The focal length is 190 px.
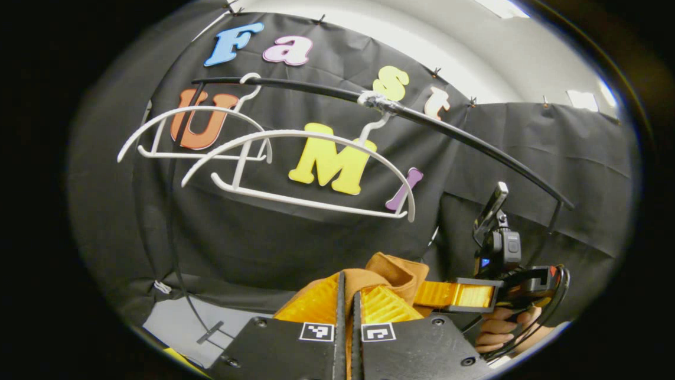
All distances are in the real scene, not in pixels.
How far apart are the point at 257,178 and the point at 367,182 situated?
0.473 m

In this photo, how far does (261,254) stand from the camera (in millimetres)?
799

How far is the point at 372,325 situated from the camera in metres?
0.066

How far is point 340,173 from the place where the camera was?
794mm

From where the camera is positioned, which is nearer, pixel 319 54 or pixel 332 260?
pixel 319 54

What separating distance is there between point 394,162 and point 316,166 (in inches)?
14.66

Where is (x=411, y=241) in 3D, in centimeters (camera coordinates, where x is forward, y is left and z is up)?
(101.8, -43.2, -34.6)

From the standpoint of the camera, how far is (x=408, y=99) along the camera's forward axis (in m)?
0.796

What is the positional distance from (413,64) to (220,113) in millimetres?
987

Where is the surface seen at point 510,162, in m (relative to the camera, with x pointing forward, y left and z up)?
(0.190, -0.256, 0.047)

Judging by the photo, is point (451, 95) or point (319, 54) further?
point (451, 95)

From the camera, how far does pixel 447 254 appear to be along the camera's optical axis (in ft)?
3.220

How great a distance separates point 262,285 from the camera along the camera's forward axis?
85.7cm

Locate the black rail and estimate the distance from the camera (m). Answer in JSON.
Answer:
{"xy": [446, 131], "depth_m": 0.207}

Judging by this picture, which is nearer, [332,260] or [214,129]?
[214,129]

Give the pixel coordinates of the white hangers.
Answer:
(293, 163)

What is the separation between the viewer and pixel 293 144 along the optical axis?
0.720m

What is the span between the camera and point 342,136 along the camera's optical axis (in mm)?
773

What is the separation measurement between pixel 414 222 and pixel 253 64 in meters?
1.229
